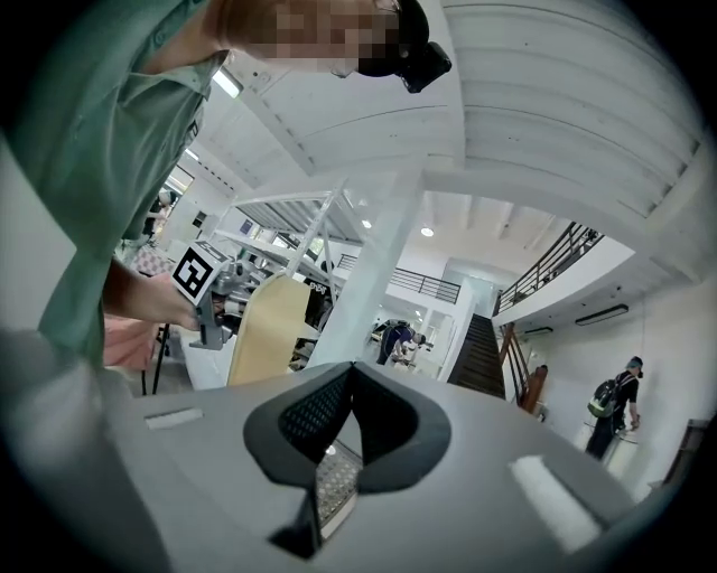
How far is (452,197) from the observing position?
4.706 metres

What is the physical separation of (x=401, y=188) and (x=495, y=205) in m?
5.085

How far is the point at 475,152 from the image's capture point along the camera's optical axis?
3.416ft

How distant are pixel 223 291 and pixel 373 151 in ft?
6.462

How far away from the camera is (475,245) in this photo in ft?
18.050

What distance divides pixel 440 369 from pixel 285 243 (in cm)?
625.5

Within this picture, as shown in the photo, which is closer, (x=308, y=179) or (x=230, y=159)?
(x=308, y=179)

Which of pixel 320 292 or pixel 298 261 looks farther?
pixel 320 292

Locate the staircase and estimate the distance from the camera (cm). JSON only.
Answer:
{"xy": [478, 359], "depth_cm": 294.1}

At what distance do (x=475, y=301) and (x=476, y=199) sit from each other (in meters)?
4.046

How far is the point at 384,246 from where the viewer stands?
3.803 ft

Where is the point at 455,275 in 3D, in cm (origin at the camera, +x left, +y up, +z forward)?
(-383.6, 28.4, 601.8)

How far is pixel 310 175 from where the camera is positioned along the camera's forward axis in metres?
2.112

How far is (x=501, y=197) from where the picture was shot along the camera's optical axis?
3.528 ft

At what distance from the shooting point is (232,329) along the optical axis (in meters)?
0.217

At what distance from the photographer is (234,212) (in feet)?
13.825

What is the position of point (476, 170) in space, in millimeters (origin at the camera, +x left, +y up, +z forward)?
(-976, 914, 1053)

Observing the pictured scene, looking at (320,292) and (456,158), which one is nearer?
(456,158)
